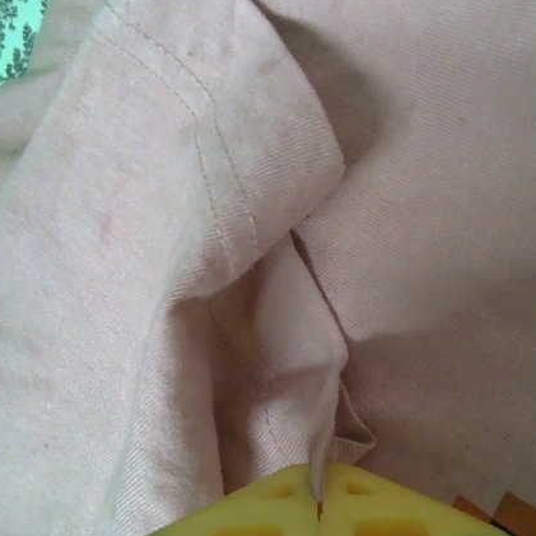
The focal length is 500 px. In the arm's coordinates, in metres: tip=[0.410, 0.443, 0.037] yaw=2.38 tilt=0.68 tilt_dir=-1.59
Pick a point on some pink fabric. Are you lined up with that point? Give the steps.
Pink fabric: pixel (247, 229)
Spot straight below the gripper: (345, 470)
Error right in the picture ≈ -0.012 m
Error up in the picture ≈ 0.050 m
Picture right, in the arm's axes = (cos(yaw), sin(yaw)) = (cos(2.38), sin(2.38)) = (-0.724, 0.690)
Picture up, in the arm's axes = (-sin(yaw), cos(yaw)) = (-0.690, -0.724)
Move = error right × picture right + error up × picture up = -0.012 × (-0.724, 0.690) + 0.050 × (-0.690, -0.724) = (-0.026, -0.044) m
Goal = tip + move = (0.410, 0.443) + (-0.026, -0.044) = (0.384, 0.399) m
Length of the move = √((-0.026)² + (-0.044)²) = 0.051 m
Lined up (within 0.02 m)? 0.051 ≥ 0.02, so no
